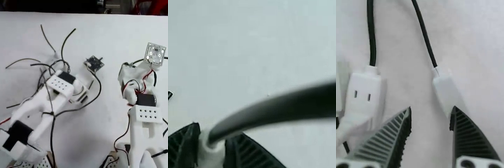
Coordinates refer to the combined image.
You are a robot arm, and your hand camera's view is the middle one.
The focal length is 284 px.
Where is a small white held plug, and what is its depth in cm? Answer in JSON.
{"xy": [209, 165], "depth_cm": 12.1}
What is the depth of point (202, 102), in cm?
25.9
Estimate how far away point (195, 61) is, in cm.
27.9
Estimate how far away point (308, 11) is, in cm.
28.0
